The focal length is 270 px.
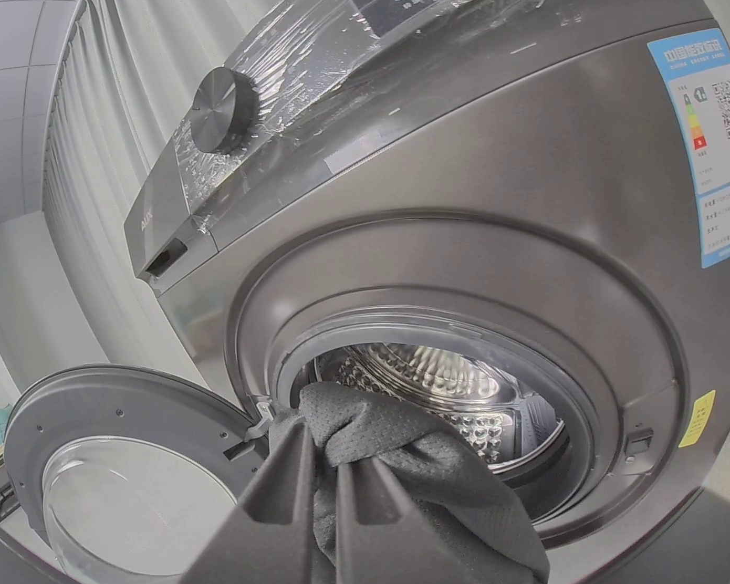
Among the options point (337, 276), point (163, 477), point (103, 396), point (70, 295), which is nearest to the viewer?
point (337, 276)

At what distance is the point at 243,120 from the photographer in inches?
5.52

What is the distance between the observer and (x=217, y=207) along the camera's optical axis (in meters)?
0.190

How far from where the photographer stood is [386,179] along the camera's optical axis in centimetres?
14.1

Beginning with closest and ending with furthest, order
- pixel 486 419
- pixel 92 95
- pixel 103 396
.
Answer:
pixel 103 396 < pixel 486 419 < pixel 92 95

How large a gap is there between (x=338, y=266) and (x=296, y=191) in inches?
2.31

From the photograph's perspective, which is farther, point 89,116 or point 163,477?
point 89,116

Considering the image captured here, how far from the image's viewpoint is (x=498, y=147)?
0.115m

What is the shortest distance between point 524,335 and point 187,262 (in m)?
0.302

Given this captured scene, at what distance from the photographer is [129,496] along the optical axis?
23.2cm

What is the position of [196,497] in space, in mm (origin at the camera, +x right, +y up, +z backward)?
(-212, -283, -272)

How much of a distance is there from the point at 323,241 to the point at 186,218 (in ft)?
0.437

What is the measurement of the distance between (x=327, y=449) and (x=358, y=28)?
0.597 ft

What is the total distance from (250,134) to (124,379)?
12.27 inches

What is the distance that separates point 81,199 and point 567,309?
8.727 ft

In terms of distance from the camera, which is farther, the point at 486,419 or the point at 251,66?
the point at 486,419

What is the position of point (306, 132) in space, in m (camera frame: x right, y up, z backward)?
(-0.031, 0.092, -0.139)

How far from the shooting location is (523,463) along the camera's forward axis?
297 mm

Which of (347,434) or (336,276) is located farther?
(336,276)

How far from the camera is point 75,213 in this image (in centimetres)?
146.9

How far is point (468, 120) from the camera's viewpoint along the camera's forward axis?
11.3cm

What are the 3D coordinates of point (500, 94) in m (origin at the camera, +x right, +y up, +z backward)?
(0.066, 0.088, -0.102)

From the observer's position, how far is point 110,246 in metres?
1.345
